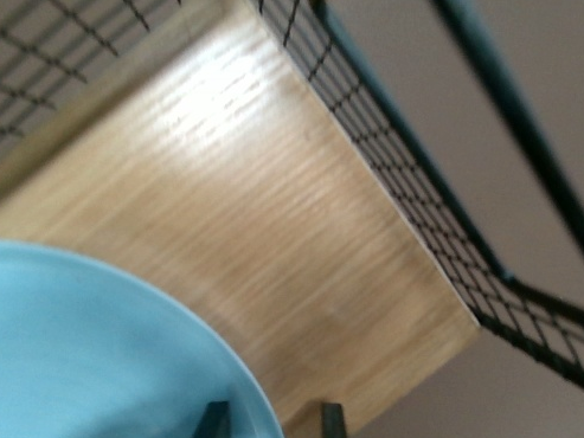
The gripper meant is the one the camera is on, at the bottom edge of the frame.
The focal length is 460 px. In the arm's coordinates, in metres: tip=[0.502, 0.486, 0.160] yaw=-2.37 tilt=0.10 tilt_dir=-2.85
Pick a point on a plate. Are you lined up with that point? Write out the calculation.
Plate: at (69, 372)
Where the gripper would land: (278, 432)
Offset right in the image ≈ -0.069 m
Offset up in the image ≈ 0.027 m
Image right, in the arm's axes = (cos(yaw), sin(yaw)) = (cos(-2.37), sin(-2.37)) = (-0.717, -0.697)
Image up, in the arm's axes = (-sin(yaw), cos(yaw)) = (0.697, -0.717)
Move = offset right · image right + offset up · image up = -0.069 · (-0.717, -0.697) + 0.027 · (0.697, -0.717) = (0.068, 0.029) m
Target = tip + move = (0.502, 0.486) + (0.068, 0.029) = (0.570, 0.515) m
Length of the move = √(0.068² + 0.029²) = 0.074 m
Lined up (within 0.02 m)? 0.074 ≥ 0.02, so no
